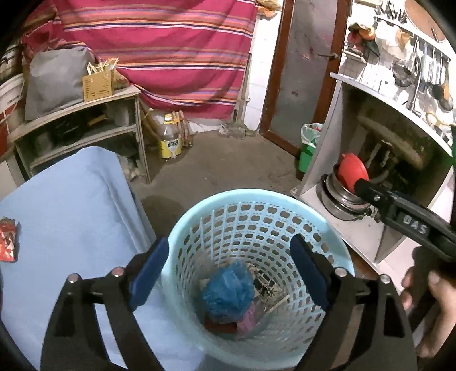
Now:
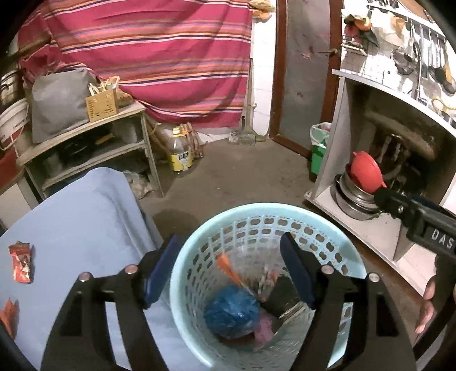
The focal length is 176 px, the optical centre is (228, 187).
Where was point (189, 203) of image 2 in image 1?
[176, 190]
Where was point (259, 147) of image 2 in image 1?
[248, 141]
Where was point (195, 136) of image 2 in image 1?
[186, 125]
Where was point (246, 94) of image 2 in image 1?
[241, 88]
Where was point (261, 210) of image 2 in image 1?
[253, 196]
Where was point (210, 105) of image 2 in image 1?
[204, 96]
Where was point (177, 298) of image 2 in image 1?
[169, 276]
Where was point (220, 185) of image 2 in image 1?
[207, 175]
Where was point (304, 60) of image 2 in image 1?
[303, 61]
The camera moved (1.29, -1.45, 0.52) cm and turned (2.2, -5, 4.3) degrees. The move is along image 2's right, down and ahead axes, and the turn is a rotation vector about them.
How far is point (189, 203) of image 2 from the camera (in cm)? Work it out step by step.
Same point in image 1: (176, 190)
Lens distortion: small
Corrected for the turn = (176, 190) rotated by (-2.2, 5, -4.3) degrees = (193, 200)
Disparity in x = 193 - 189 = 4 px, too small to triangulate
Depth ≈ 101.5 cm
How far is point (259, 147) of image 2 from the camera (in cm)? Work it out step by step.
Same point in image 1: (248, 141)
Lens distortion: small
Corrected for the turn = (248, 141) rotated by (-2.2, 5, -4.3) degrees = (260, 146)
Disparity in x = 260 - 259 = 1 px, too small to triangulate
Depth ≈ 158.0 cm
